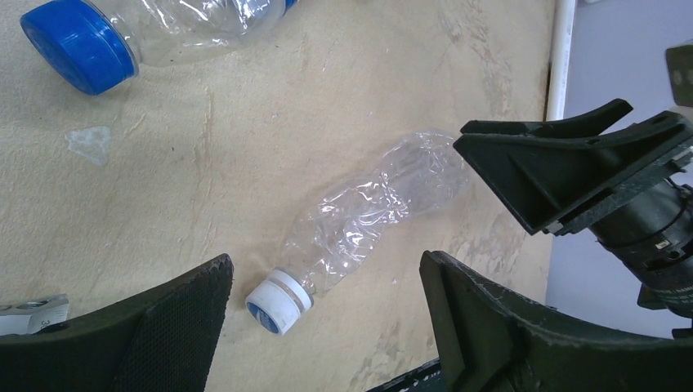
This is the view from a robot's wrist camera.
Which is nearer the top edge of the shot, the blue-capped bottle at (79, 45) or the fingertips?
The blue-capped bottle at (79, 45) is closer to the top edge than the fingertips.
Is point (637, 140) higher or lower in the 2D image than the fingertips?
In the 2D image, point (637, 140) appears higher than the fingertips.
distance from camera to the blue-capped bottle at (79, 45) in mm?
Close to 115 millimeters.
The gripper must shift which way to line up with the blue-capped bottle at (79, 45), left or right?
Left, I think.
